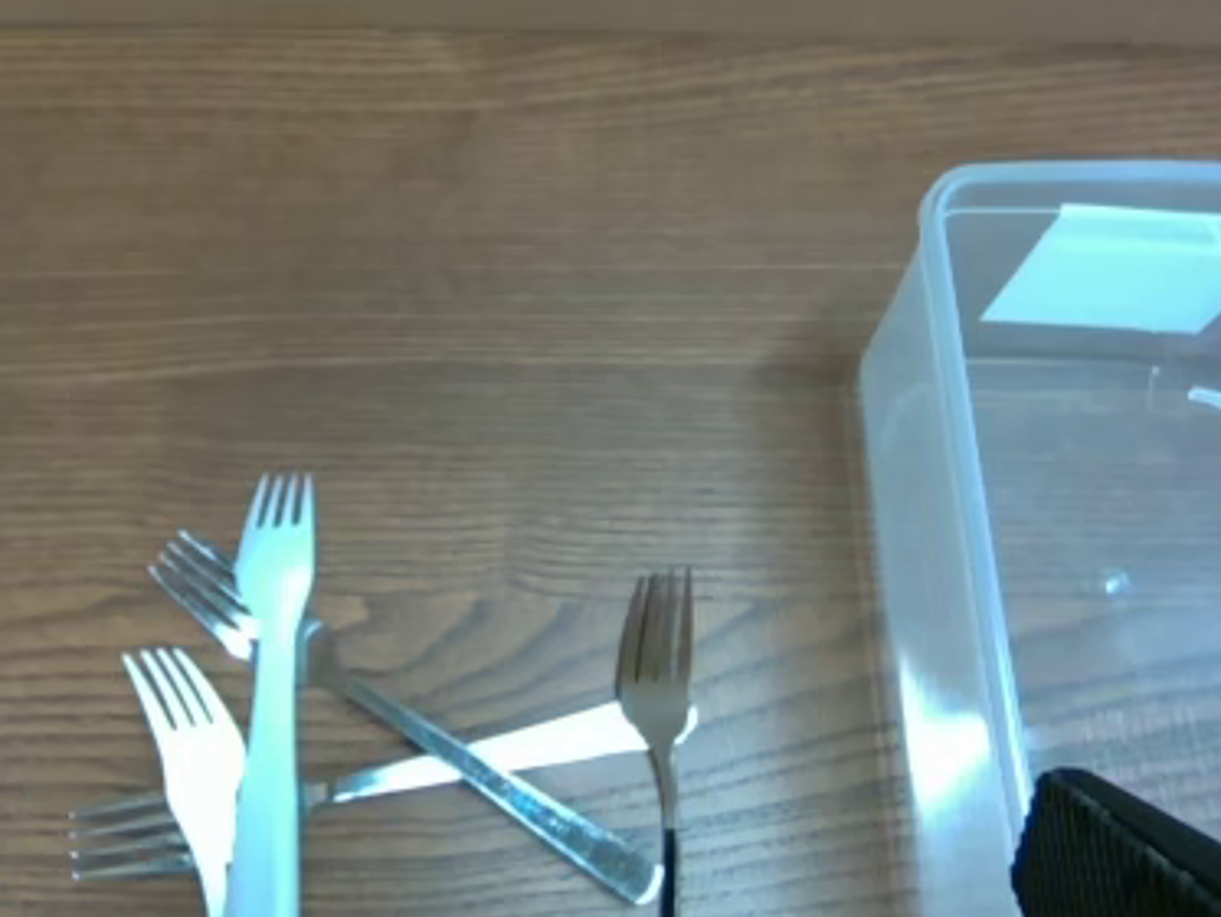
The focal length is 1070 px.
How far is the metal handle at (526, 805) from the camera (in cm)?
33.5
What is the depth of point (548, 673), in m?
0.351
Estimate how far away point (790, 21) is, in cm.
46.3
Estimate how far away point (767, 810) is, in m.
0.334
